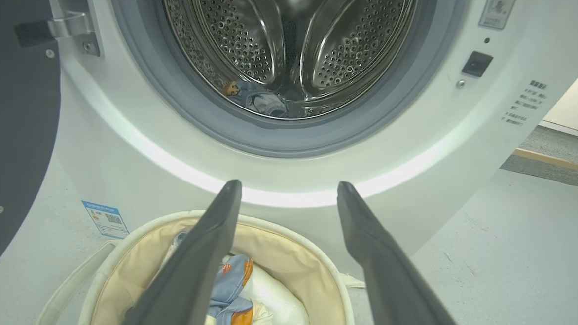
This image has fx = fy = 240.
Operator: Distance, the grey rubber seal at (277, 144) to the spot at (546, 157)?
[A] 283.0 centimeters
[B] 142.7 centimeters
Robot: B
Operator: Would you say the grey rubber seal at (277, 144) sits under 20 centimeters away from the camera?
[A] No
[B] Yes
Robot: A
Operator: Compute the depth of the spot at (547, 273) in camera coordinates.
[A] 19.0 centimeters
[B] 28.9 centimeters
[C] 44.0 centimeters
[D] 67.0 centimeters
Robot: D
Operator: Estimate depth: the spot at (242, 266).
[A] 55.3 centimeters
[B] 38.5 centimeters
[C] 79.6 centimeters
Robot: B
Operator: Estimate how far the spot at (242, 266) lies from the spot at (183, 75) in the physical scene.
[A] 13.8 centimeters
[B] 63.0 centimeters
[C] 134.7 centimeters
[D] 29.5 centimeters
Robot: D
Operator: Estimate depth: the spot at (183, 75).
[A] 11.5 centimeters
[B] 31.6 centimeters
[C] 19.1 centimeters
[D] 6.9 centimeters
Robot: B
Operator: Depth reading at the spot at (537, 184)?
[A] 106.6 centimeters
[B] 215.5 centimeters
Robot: A
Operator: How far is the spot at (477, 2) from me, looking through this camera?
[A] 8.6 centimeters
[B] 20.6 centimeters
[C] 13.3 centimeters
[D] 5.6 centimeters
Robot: B
